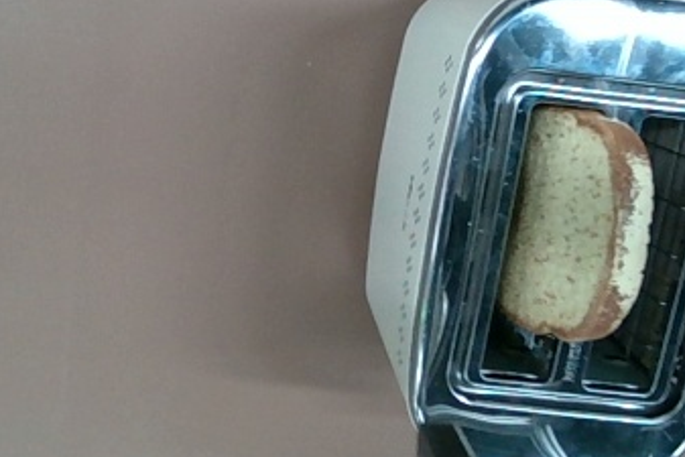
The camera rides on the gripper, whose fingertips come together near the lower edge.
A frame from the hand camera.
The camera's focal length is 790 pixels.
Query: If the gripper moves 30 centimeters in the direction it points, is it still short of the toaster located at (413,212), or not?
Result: No
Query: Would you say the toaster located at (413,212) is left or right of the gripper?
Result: Right
